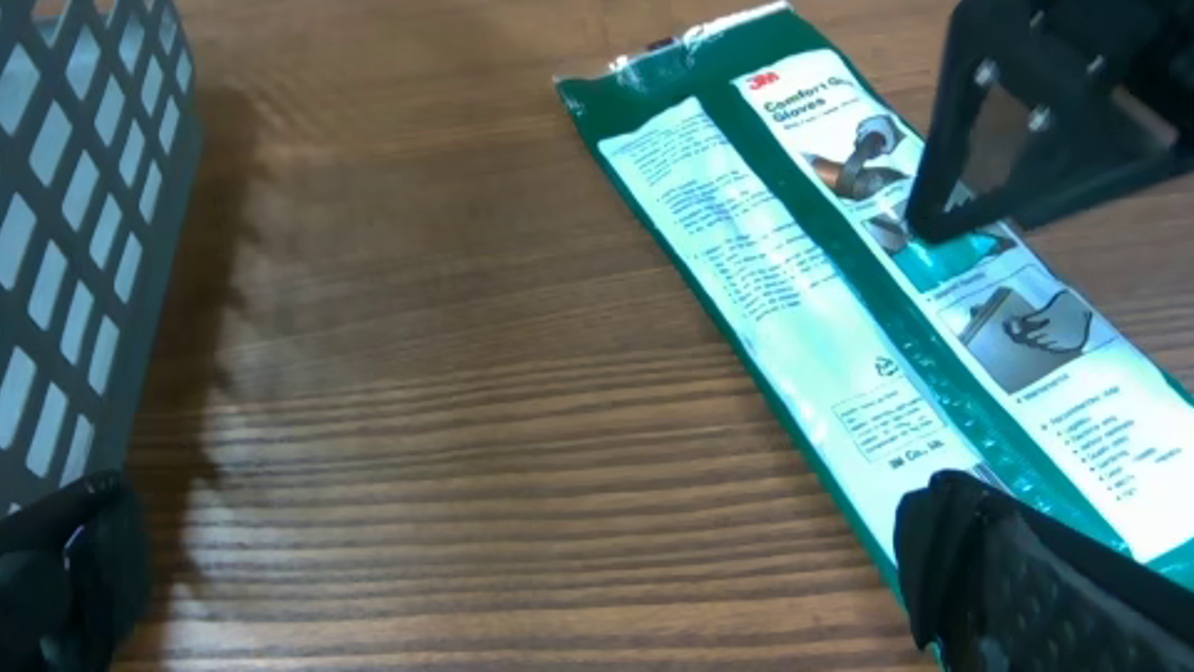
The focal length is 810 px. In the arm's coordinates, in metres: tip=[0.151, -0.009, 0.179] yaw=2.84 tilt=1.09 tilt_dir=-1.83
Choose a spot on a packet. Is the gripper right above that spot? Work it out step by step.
Packet: pixel (934, 359)
Where the gripper would land: below the picture
Error right in the picture ≈ 0.134 m
Error up in the picture ≈ 0.105 m
Picture right, in the arm's axes = (cos(yaw), sin(yaw)) = (cos(2.84), sin(2.84)) = (-0.955, 0.297)
Picture up, in the arm's axes = (-sin(yaw), cos(yaw)) = (-0.297, -0.955)
Move = error right × picture right + error up × picture up = 0.134 × (-0.955, 0.297) + 0.105 × (-0.297, -0.955) = (-0.159, -0.060) m
New position = tip + move = (0.151, -0.009) + (-0.159, -0.060) = (-0.008, -0.069) m
Length of the move = √((-0.159)² + (-0.060)²) = 0.170 m
Lined up (within 0.02 m)? 0.170 ≥ 0.02, so no
